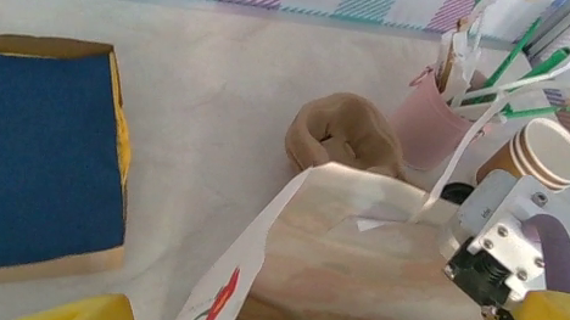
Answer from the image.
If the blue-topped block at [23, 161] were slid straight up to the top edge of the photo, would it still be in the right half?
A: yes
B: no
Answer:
B
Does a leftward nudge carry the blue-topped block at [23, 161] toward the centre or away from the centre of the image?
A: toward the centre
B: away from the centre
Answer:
B
